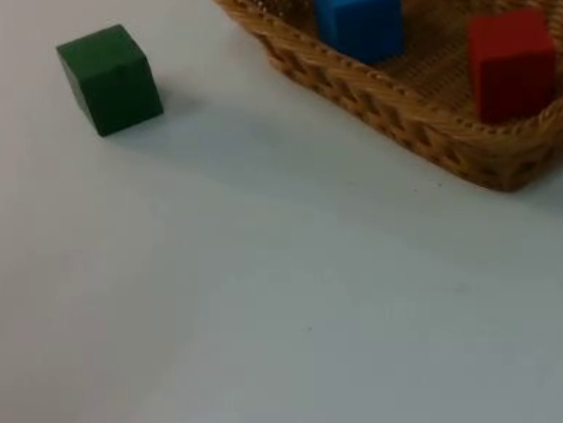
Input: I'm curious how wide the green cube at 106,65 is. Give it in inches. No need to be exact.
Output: Looks like 2 inches.
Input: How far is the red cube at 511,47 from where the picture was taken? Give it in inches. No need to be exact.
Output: Depth: 22 inches.
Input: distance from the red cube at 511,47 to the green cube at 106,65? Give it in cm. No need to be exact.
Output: I'd say 27 centimetres.
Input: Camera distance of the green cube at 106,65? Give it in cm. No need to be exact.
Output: Depth: 59 centimetres.
